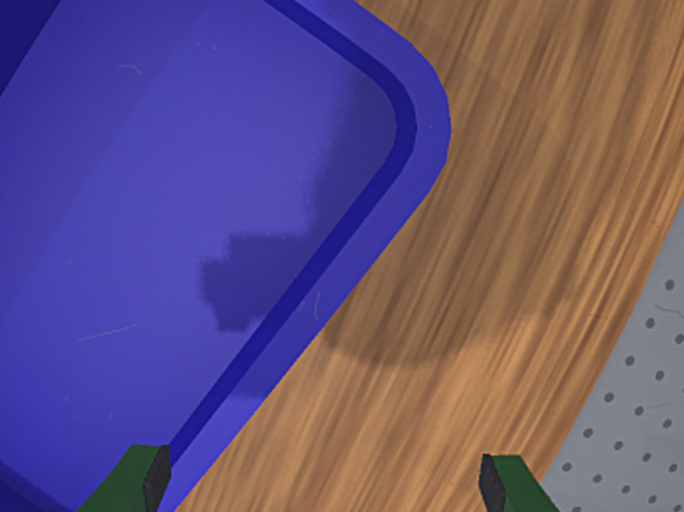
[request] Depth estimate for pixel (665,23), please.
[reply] roughly 0.174 meters
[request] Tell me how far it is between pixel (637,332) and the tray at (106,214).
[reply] roughly 0.168 meters
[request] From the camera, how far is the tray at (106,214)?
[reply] roughly 0.177 meters
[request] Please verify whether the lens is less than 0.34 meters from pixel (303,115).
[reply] yes
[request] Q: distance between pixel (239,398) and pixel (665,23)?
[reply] roughly 0.163 meters
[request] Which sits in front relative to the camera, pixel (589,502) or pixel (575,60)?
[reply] pixel (575,60)
